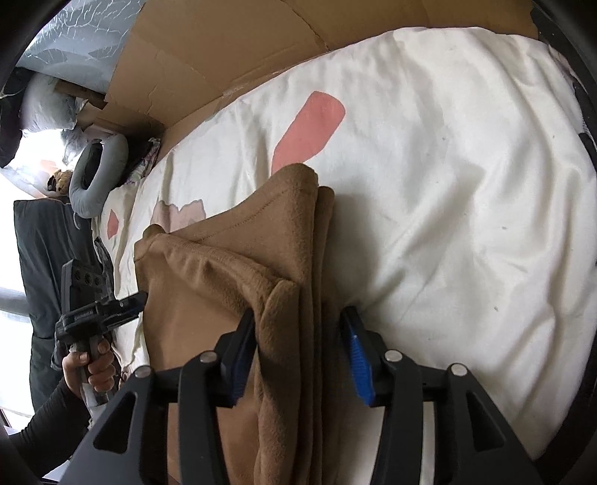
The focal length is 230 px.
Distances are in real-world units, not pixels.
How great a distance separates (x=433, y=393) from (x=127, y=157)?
709 mm

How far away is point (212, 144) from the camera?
0.23 meters

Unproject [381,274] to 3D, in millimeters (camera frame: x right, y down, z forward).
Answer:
(38, 9, 105)

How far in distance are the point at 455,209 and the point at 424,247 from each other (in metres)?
0.02

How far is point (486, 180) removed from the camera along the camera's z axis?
0.07 metres

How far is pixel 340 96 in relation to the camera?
0.13 m

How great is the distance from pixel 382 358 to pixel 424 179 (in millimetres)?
82

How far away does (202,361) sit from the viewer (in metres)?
0.07

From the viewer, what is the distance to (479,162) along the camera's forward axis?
7.5cm

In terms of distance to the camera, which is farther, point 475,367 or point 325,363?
point 325,363

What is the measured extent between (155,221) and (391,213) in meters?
0.34

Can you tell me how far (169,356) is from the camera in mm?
187

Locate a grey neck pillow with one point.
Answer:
(97, 175)

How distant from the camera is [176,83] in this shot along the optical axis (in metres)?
0.28

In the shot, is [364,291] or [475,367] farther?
[364,291]

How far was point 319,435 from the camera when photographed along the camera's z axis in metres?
0.09

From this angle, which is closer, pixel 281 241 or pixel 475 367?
pixel 475 367

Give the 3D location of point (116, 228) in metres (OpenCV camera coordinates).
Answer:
(-0.449, -0.061, 0.432)
